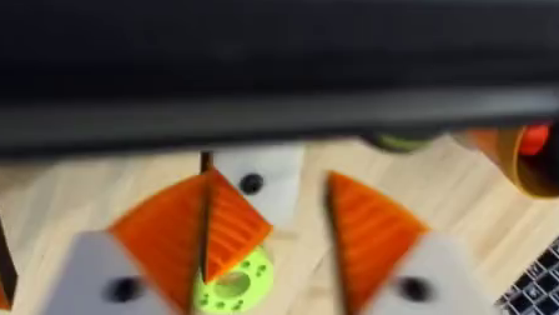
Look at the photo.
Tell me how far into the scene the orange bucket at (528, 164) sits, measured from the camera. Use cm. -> 44.2 cm.
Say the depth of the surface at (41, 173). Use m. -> 0.356 m.
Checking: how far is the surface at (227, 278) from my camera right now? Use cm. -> 46.8 cm.
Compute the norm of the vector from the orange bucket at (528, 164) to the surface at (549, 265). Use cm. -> 128.5 cm.
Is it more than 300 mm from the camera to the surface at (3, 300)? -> No.
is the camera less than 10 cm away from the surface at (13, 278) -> No.
